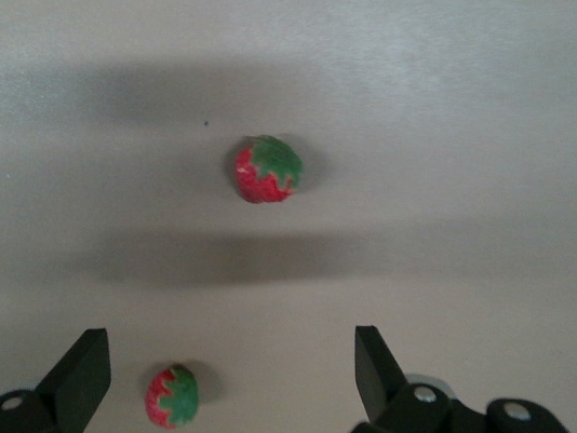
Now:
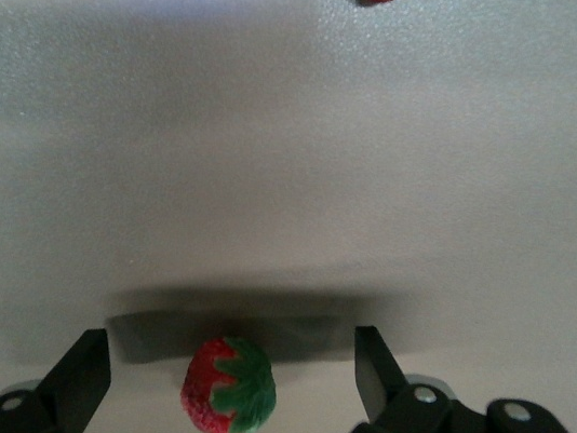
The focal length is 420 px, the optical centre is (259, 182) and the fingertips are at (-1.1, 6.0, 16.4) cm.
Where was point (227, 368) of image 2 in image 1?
[169, 387]
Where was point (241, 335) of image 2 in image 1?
[183, 367]
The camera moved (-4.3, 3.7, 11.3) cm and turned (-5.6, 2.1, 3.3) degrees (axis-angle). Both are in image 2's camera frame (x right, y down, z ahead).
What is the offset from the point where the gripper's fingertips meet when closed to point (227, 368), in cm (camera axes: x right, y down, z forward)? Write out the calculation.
Match in image 1: (169, 387)
Lens distortion: small
Without the rotation = (169, 387) rotated by (5.6, -2.1, -3.3) degrees = (167, 345)
Disparity in x = 167 − 227 = -60 px
Pixels from centre = 167 − 259 = -92 px
Depth = (focal length × move right − pixels from centre × move ahead) ÷ disparity = (420 × (-4.3) − (-92) × 11.3) ÷ (-60) = (-1806 − (-1039.6)) ÷ (-60) = -766.4 ÷ (-60) = 12.8 cm
Right of the camera = (x − centre x) × depth ÷ focal length = (227 − 259) × 12.8 ÷ 420 = -1.0 cm
Down from the camera = (y − centre y) × depth ÷ focal length = (368 − 182) × 12.8 ÷ 420 = 5.7 cm
Offset = (right, down, depth) − fingertips = (-1.0, 5.7, 12.8) − (-1.1, 6.0, 16.4) = (0.1, -0.3, -3.6) cm
Between the fingers? maybe
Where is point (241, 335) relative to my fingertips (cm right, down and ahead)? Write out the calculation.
Match in image 1: (183, 367)
Lens distortion: small
Without the rotation = (183, 367) rotated by (5.6, -2.1, -3.3) degrees = (179, 325)
Disparity in x = 179 − 241 = -62 px
Pixels from centre = 179 − 259 = -80 px
Depth = (focal length × move right − pixels from centre × move ahead) ÷ disparity = (420 × (-4.3) − (-80) × 11.3) ÷ (-62) = (-1806 − (-904)) ÷ (-62) = -902 ÷ (-62) = 14.5 cm
Right of the camera = (x − centre x) × depth ÷ focal length = (241 − 259) × 14.5 ÷ 420 = -0.6 cm
Down from the camera = (y − centre y) × depth ÷ focal length = (335 − 182) × 14.5 ÷ 420 = 5.3 cm
Offset = (right, down, depth) − fingertips = (-0.6, 5.3, 14.5) − (-1.1, 6.0, 16.4) = (0.5, -0.7, -1.9) cm
Between the fingers? yes
